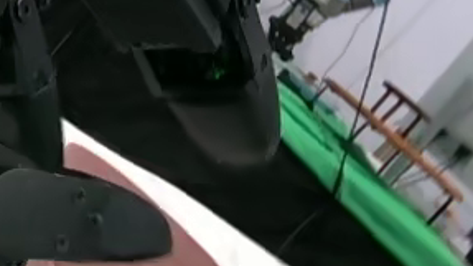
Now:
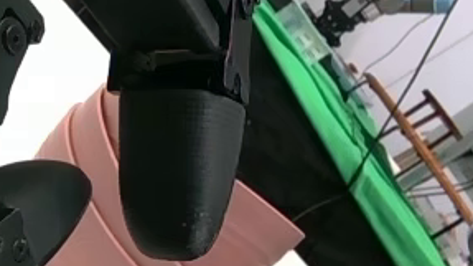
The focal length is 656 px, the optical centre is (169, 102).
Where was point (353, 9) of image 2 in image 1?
[297, 20]
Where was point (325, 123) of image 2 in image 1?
[296, 136]
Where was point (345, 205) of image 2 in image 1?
[335, 213]
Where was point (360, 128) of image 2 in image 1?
[331, 133]
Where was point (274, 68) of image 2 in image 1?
hidden
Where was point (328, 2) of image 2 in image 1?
[272, 19]
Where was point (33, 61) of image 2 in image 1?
out of view
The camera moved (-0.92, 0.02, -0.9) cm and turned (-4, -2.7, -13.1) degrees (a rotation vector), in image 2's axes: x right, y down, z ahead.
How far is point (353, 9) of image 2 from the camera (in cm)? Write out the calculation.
Match in image 1: (297, 20)
Lens distortion: small
Without the rotation = (297, 20) rotated by (4, 2.7, 13.1) degrees = (351, 8)
Disparity in x = 351 - 353 = -2 px, too small to triangulate
Depth ≈ 157.9 cm
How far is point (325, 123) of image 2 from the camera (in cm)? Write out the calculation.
Match in image 1: (296, 136)
Lens distortion: small
Without the rotation = (296, 136) rotated by (4, 2.7, 13.1) degrees = (322, 122)
Disparity in x = 322 - 325 = -3 px, too small to triangulate
Depth ≈ 107.7 cm
